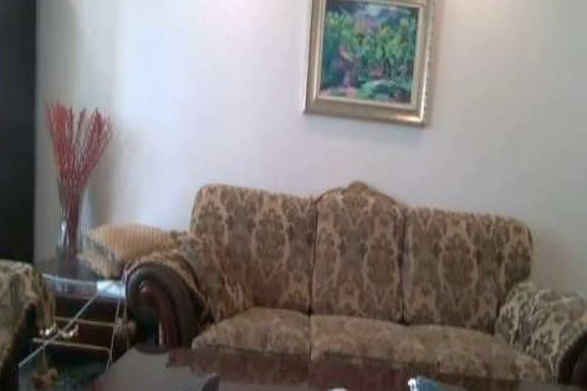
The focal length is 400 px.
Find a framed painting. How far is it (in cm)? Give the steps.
Position in the image: (369, 49)
Edges: (310, 46), (430, 55)
Size in the image = sqrt((430 - 310)**2 + (55 - 46)**2) = 120 px
True size ~ 78.8 cm
Depth = focal length * true size / size in the image = 400 * 78.8 / 120 = 262.7 cm
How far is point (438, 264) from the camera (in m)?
2.38
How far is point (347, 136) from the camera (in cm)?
270.3
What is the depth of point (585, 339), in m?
1.77
